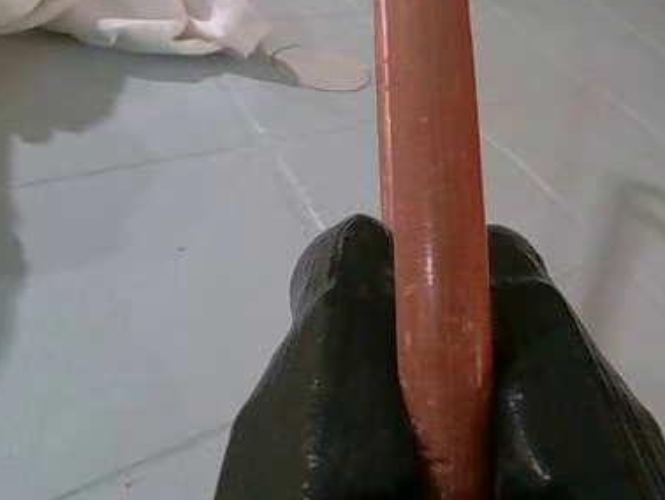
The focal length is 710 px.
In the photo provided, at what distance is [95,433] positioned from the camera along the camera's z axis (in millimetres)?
167

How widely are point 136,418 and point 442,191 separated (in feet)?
0.41

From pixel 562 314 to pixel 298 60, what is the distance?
0.30 metres

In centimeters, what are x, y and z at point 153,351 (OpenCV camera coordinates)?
(-4.6, 2.6, 18.9)

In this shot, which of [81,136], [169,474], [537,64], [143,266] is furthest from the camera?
[537,64]

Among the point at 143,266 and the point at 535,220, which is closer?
the point at 143,266

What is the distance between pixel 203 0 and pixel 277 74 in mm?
46

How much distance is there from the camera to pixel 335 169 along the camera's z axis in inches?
10.88

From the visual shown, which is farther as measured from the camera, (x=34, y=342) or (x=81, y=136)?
(x=81, y=136)

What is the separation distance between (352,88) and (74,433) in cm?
21.7

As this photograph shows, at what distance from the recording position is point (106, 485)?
0.16 metres

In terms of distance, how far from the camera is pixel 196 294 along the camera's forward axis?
0.21m

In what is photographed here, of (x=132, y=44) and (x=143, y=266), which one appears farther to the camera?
(x=132, y=44)

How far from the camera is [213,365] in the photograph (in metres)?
0.19

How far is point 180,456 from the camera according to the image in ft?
0.55

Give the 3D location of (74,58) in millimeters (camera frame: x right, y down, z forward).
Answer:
(-107, -79, 299)

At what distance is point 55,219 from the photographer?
0.22 metres

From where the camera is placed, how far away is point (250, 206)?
0.25 m

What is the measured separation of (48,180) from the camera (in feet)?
0.77

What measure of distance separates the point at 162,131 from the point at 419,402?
229mm

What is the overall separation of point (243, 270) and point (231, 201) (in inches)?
1.40

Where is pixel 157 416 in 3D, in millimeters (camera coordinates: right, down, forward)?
(-42, 39, 174)

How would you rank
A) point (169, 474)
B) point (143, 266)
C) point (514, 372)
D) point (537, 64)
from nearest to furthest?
point (514, 372) < point (169, 474) < point (143, 266) < point (537, 64)
